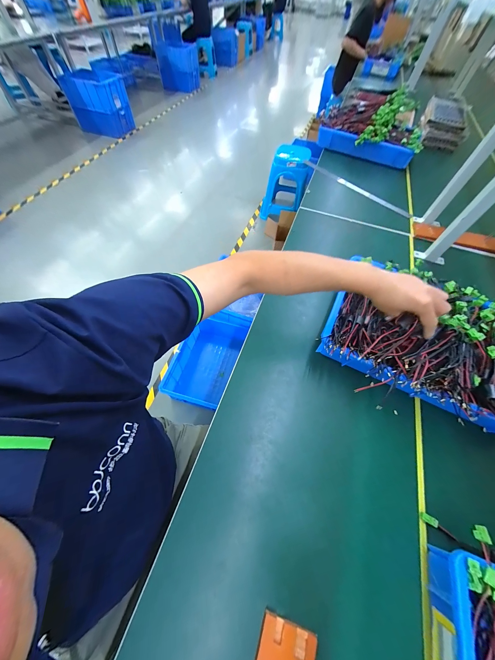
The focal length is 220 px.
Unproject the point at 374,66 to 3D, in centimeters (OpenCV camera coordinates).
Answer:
(100.8, -209.9, 171.8)

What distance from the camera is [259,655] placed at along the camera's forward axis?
27.7 centimetres

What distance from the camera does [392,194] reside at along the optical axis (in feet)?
3.481

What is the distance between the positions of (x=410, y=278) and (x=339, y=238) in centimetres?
51.1

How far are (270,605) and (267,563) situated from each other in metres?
0.040

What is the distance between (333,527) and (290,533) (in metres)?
0.071

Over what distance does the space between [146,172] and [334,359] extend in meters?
2.712

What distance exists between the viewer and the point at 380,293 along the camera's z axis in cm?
37.4

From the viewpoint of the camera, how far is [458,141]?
1.062m

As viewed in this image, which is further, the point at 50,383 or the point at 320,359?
the point at 320,359

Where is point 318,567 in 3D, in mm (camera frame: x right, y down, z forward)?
(111, 368, 334)

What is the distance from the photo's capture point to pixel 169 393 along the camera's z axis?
37.69 inches

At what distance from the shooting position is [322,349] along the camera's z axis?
0.490m

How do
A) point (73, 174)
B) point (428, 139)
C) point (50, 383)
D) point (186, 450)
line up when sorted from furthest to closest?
point (73, 174) → point (428, 139) → point (186, 450) → point (50, 383)

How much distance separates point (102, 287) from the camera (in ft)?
0.740

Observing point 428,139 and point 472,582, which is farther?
point 428,139

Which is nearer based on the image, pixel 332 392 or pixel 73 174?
pixel 332 392

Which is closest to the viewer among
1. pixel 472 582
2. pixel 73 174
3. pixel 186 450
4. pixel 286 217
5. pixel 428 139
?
pixel 472 582

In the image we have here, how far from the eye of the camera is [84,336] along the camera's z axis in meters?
0.181

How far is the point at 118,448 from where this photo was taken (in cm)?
21.9

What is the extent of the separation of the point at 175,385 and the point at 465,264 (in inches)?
49.73

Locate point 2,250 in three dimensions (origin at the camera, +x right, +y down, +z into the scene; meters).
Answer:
(-1.862, -0.603, 1.637)

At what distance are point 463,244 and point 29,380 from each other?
1.047 meters
